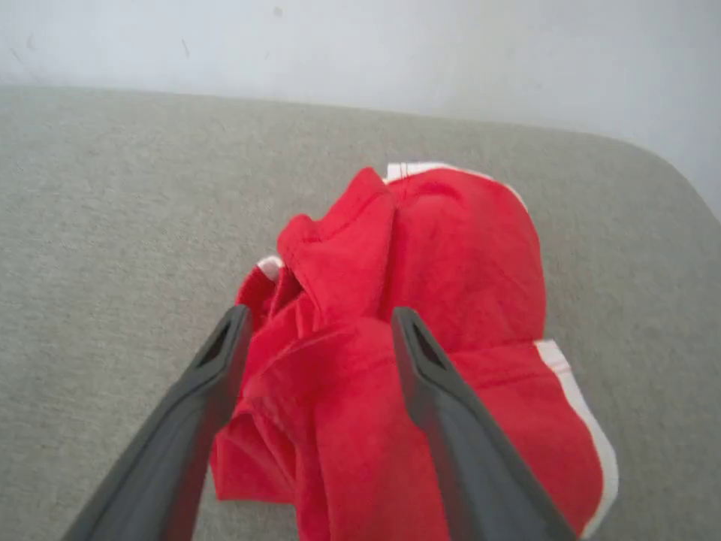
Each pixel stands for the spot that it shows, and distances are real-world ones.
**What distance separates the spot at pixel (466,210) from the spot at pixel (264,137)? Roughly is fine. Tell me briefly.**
I get 0.20 meters.

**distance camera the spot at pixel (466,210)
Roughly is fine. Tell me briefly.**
0.19 meters.

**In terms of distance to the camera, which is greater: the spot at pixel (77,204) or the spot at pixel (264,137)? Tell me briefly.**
The spot at pixel (264,137) is more distant.

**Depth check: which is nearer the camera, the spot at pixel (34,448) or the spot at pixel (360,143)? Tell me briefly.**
The spot at pixel (34,448), I think.

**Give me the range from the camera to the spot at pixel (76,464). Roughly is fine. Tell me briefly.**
0.15 meters, roughly.

